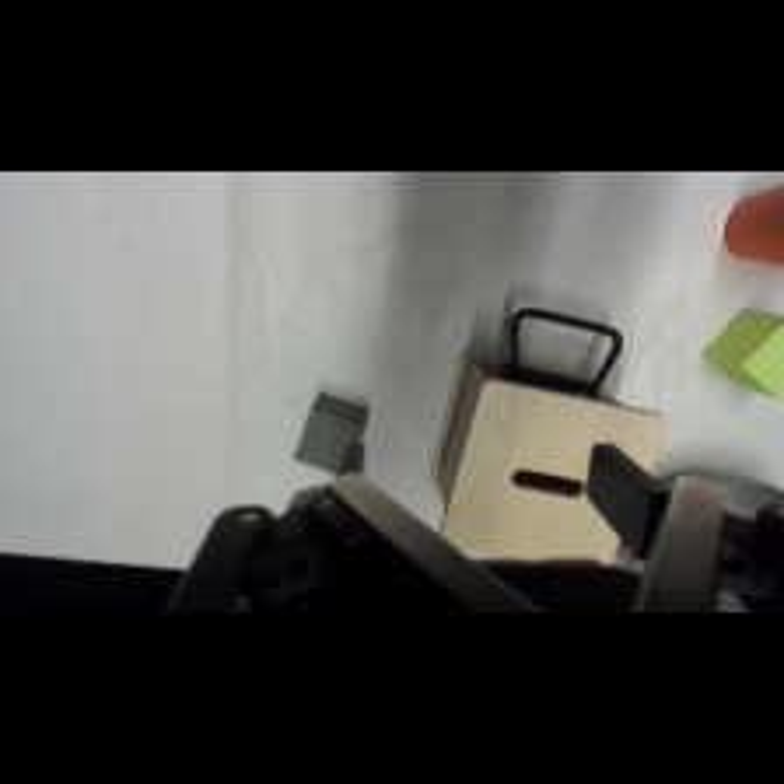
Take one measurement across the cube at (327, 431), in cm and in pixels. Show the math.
Actual size ≈ 5.6 cm
Edge pixels: (305, 424), (361, 443)
Size in the image = sqrt((361 - 305)^2 + (443 - 424)^2) = 59 px
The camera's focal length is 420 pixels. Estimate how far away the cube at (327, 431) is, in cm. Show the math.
Depth = focal length * actual size / size in the image = 420 * 5.6 / 59 = 39.9 cm
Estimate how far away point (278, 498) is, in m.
0.485
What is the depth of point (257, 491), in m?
0.482
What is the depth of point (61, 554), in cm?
50.7
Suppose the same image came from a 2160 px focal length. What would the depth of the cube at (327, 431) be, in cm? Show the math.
Depth = focal length * actual size / size in the image = 2160 * 5.6 / 59 = 205.0 cm
